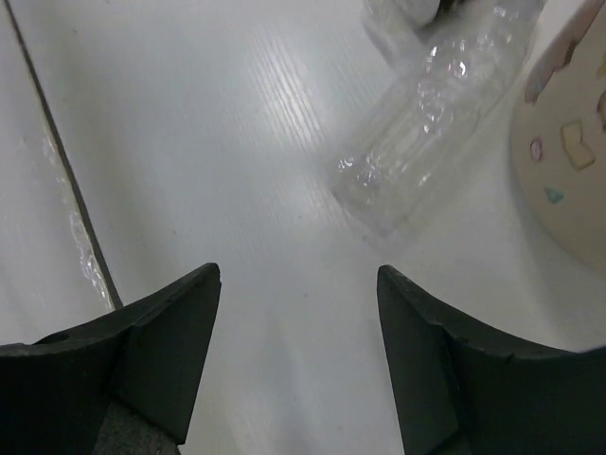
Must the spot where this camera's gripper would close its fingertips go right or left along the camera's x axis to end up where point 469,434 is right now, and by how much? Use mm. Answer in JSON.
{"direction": "right", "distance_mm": 35}

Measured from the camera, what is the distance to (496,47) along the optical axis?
0.956 ft

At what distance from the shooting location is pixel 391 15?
11.85 inches

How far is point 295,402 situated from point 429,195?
0.603 feet

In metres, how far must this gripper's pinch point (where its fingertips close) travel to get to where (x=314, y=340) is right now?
0.145

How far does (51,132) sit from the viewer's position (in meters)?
0.312

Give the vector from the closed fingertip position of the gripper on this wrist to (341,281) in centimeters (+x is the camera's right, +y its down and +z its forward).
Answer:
(2.8, 2.3, 13.1)

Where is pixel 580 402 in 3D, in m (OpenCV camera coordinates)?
(0.030, 0.020, 0.041)

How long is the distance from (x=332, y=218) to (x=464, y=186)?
10.3 cm

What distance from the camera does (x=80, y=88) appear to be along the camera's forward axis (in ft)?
1.034

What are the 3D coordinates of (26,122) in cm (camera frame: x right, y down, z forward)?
(-24.1, -8.6, 31.0)

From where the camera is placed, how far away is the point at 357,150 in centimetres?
29.0

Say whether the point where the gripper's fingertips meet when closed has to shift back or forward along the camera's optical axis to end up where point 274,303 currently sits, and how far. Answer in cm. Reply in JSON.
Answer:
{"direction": "forward", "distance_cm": 13.3}

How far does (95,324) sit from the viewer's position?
0.281 ft

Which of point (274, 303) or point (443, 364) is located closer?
point (443, 364)

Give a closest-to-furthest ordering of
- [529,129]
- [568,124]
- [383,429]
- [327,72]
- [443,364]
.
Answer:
[443,364], [568,124], [529,129], [383,429], [327,72]

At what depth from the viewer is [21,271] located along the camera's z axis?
298 mm

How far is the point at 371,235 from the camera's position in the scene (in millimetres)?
282

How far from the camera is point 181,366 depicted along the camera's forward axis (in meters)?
0.106

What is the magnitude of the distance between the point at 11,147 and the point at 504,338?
1.255ft

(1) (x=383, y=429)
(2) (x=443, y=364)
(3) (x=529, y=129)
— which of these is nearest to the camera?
(2) (x=443, y=364)

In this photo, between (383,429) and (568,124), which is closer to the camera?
(568,124)

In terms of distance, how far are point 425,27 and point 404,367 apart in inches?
11.23

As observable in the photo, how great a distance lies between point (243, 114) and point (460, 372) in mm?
275

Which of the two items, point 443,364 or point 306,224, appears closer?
point 443,364

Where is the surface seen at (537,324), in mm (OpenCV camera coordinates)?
(164, 72, 267)

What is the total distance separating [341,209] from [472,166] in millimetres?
105
